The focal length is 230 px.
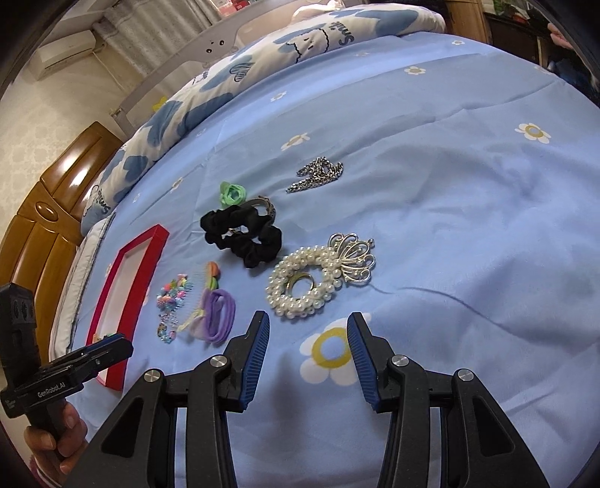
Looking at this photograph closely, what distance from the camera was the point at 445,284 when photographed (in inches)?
4.41

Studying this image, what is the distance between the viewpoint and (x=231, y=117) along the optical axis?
0.57 meters

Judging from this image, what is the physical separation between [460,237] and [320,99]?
0.38 metres

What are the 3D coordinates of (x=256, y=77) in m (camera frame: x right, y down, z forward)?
(-0.168, -0.631, 0.613)

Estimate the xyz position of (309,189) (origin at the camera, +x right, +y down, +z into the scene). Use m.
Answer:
(0.005, -0.074, 0.243)

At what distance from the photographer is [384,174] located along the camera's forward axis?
201 mm

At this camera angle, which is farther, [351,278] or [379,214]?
[379,214]

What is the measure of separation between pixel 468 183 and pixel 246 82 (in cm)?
80.0

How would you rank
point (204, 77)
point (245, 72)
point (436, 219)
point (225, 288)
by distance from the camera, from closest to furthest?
point (436, 219) → point (225, 288) → point (245, 72) → point (204, 77)

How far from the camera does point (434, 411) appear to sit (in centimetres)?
9.0

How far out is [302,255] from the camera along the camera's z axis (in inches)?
7.20

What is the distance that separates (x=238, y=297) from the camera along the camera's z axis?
0.676ft

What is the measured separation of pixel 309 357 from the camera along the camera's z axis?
133 millimetres

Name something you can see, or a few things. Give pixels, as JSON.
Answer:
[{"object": "silver chain", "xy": [319, 173]}]

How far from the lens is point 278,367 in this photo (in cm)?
14.4

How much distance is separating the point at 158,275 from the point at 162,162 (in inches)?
25.48

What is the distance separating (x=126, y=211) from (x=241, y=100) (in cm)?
56.0

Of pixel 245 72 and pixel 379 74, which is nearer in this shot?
pixel 379 74
